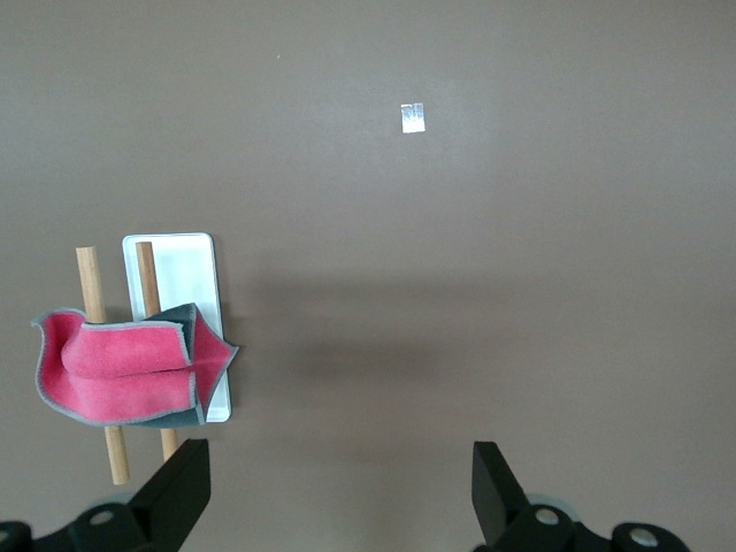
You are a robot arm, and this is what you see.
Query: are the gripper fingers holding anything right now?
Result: No, there's nothing between the fingers.
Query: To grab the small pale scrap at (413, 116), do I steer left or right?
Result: right
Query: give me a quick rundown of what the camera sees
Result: A plain grey-brown surface with a small shiny pale scrap near the top. On the left, a pink and grey cloth is draped over two wooden sticks, next to a pale flat rectangular object with rounded corners. Two black gripper fingers come in from the bottom edge.
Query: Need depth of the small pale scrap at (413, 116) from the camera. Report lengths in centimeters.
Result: 49.4 cm
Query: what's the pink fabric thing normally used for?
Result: wiping and cleaning surfaces
